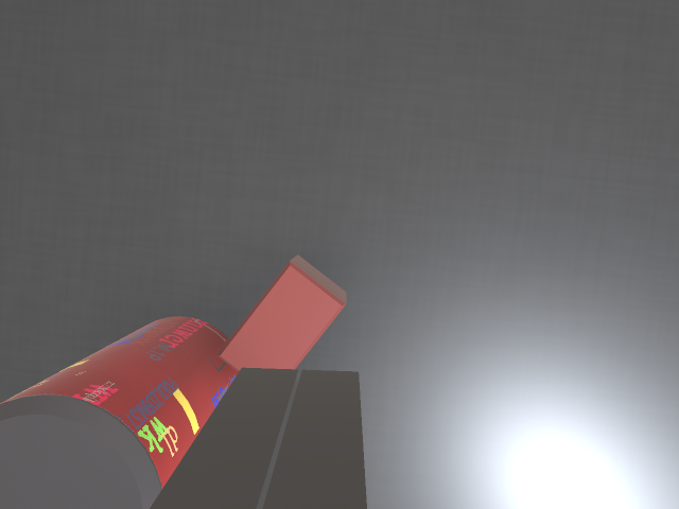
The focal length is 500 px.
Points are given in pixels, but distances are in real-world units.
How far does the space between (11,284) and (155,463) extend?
172mm

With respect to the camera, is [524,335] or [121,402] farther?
[524,335]

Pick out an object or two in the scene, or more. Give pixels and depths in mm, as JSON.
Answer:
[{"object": "block", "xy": [285, 319], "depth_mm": 220}, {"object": "can", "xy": [112, 420], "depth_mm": 142}]

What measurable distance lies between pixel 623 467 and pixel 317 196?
0.214m

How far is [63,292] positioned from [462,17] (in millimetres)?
247

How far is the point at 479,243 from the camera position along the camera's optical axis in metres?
0.255

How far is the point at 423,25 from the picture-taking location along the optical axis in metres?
0.247

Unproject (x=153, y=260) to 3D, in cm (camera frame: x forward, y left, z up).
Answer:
(25.8, 9.7, -0.3)

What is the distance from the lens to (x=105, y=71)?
25.2cm

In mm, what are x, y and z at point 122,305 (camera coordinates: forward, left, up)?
(260, 113, -27)

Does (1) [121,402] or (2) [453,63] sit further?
(2) [453,63]

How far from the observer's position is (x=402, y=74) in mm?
249

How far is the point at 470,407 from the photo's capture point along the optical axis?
26.1 cm

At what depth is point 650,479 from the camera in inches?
10.33

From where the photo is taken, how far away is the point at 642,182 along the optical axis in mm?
251

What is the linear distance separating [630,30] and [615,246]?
0.107 meters

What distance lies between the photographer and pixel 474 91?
249 mm
